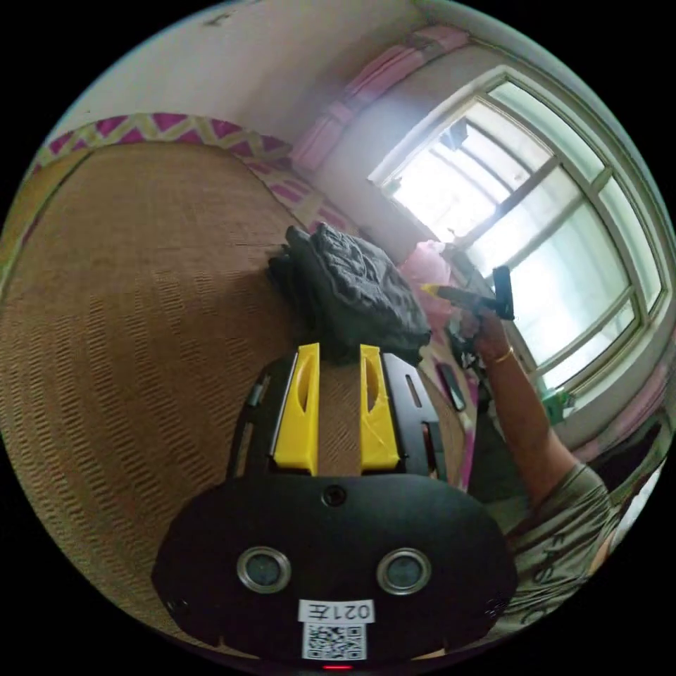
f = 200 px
Query: Say the depth of the surface at (x=434, y=345).
Result: 86.3 cm
Query: At what distance from the camera does the surface at (x=459, y=360) appear?
Result: 94.5 cm
Query: I'd like the distance from the camera to the surface at (x=439, y=365).
Result: 77.9 cm
Query: What is the depth value of the surface at (x=283, y=480)?
Result: 5.0 cm
Query: What's the length of the vector from the surface at (x=283, y=480) to the surface at (x=439, y=365)?
Result: 84.7 cm
